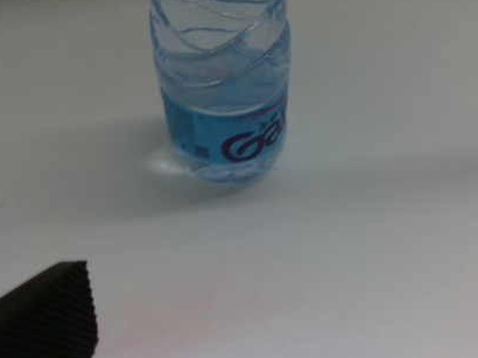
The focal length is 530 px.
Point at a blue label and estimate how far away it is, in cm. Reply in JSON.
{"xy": [223, 139], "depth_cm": 26.4}
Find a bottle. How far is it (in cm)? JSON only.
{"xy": [210, 78], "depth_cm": 23.6}
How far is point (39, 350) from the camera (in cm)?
9.8
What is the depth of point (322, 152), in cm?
31.2
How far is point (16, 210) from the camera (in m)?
0.28
